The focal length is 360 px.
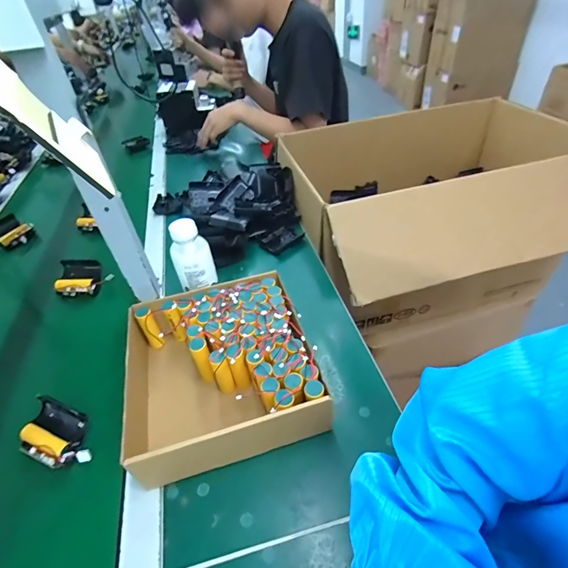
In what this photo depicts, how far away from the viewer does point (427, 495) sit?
0.27m

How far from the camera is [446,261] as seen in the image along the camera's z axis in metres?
0.63

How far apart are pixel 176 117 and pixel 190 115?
48 millimetres

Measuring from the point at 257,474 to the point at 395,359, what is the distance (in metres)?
0.62

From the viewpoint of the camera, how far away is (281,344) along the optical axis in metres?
0.45

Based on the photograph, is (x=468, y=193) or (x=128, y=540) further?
(x=468, y=193)

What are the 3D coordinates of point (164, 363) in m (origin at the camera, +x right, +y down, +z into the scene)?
(-0.178, 0.118, 0.532)

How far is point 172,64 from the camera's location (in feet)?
6.38

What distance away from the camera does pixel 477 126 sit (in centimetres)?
99.7

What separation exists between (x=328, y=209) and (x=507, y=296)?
0.60 metres

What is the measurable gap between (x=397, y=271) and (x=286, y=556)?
438mm

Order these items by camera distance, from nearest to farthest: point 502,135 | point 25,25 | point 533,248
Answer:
1. point 25,25
2. point 533,248
3. point 502,135

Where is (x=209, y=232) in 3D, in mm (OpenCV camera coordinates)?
(-152, -105, 726)

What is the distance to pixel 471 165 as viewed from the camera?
111.5 cm

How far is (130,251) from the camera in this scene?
0.56 m

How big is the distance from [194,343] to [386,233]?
373 millimetres

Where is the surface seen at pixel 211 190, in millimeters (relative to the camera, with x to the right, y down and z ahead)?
(-162, -210, 801)

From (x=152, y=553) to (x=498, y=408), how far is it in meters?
0.36

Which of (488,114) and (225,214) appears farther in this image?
(488,114)

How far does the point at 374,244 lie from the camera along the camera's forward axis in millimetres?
621

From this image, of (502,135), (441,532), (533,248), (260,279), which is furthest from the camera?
(502,135)

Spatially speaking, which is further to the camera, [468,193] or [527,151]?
[527,151]

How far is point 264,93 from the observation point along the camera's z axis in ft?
4.28
